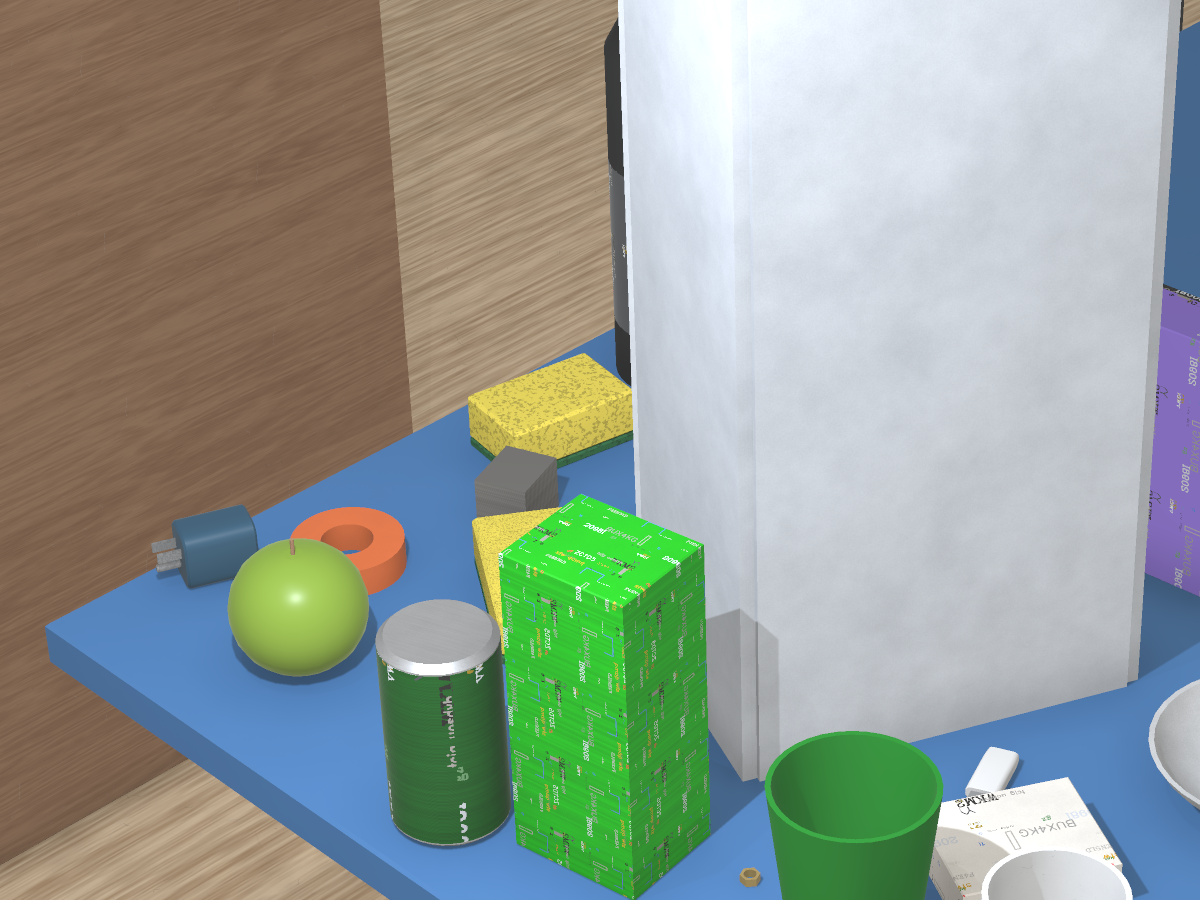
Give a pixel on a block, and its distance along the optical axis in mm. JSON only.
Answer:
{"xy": [517, 483], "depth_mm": 2053}

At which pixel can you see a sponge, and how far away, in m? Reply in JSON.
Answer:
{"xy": [554, 412], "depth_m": 2.116}

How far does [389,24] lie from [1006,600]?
3.02m

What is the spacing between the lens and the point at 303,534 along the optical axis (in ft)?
6.71

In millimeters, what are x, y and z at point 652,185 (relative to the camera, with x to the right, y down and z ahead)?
(28, -139, 1783)

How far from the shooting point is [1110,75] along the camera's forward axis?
1.70 m

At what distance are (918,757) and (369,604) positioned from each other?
1.450ft

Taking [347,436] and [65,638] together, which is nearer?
[65,638]

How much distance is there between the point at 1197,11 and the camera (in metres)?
4.70

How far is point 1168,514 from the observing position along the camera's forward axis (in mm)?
1978

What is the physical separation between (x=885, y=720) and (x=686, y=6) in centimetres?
43.5

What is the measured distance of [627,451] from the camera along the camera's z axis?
2144 millimetres

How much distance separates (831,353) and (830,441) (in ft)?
0.17

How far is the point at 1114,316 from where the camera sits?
177.9 centimetres

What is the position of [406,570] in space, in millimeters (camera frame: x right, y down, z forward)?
(-117, 73, 2042)

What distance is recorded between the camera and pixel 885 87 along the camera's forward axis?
1.66 metres

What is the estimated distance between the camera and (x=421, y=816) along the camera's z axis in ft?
5.94

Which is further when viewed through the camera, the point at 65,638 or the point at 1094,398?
the point at 65,638

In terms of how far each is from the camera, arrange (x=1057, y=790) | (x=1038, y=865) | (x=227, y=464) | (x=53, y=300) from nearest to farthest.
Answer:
(x=1038, y=865)
(x=1057, y=790)
(x=53, y=300)
(x=227, y=464)
